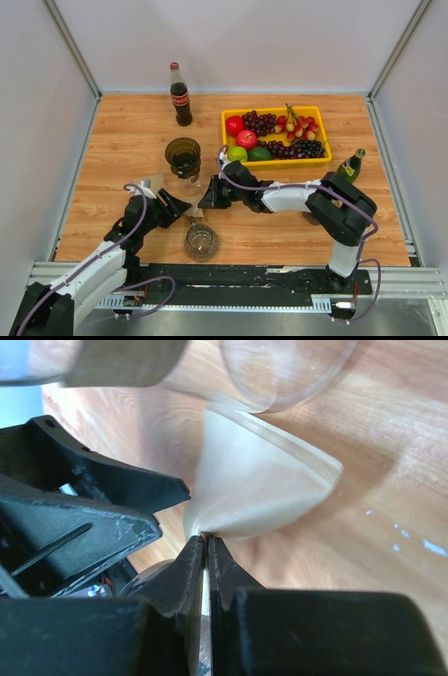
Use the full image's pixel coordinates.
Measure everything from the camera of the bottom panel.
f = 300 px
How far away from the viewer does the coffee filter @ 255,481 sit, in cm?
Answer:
17.4
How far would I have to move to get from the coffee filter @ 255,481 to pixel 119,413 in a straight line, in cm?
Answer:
17.8
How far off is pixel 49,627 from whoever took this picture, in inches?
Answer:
1.2
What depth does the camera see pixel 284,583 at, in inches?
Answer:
7.1
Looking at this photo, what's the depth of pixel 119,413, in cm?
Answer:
28.2
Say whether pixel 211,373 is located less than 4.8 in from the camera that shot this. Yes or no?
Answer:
no
